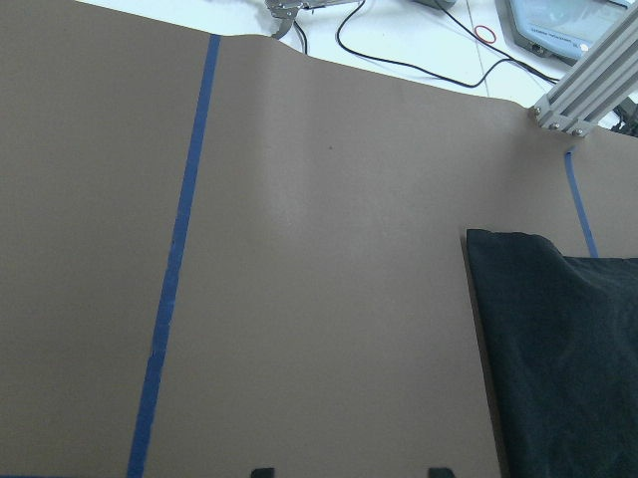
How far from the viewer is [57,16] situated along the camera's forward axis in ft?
1.369

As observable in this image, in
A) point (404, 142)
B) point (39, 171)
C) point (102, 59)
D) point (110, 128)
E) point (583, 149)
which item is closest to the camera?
point (39, 171)

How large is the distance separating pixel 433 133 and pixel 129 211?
30.7 centimetres

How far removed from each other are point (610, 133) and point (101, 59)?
22.63 inches

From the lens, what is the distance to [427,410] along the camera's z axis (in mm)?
343

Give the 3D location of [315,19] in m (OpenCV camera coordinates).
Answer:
(-0.006, -0.326, 0.680)

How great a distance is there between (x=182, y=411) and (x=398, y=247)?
21.6 cm

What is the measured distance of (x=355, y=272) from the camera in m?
0.380

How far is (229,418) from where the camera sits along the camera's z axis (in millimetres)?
303

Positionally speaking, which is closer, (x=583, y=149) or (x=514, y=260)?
(x=514, y=260)

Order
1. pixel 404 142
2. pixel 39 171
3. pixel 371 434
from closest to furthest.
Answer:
pixel 371 434, pixel 39 171, pixel 404 142

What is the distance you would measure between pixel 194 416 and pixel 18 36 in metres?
0.354

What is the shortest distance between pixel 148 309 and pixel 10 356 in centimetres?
8.4

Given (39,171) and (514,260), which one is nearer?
(39,171)

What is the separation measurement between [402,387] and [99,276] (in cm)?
23.2

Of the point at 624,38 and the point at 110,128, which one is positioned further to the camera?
the point at 624,38

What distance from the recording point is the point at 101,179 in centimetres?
35.6

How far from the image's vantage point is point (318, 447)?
0.310m

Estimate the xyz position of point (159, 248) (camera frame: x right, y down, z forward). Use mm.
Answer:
(-118, 5, 344)

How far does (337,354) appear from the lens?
1.128ft

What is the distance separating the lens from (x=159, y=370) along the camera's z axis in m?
0.304

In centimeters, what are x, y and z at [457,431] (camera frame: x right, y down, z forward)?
(10.2, 14.0, 34.2)

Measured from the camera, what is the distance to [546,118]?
1.711 feet
